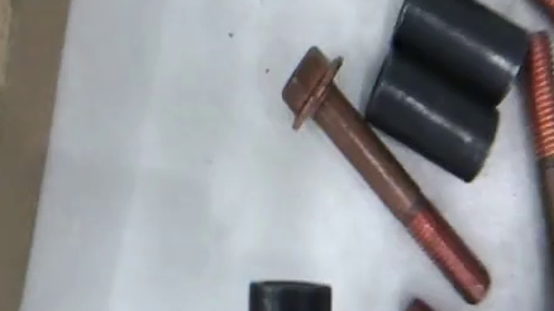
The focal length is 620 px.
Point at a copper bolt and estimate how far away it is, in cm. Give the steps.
Pixel: (311, 94)
Edge pixels: (298, 65), (439, 268)
Span in the image = sqrt((439 - 298)**2 + (268 - 65)**2) = 247 px
Physical span ~ 7.7 cm
Distance = focal length * physical span / span in the image = 620 * 7.7 / 247 = 19.3 cm
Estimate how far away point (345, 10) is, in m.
0.205
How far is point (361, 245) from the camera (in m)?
0.211
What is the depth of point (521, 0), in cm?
20.0
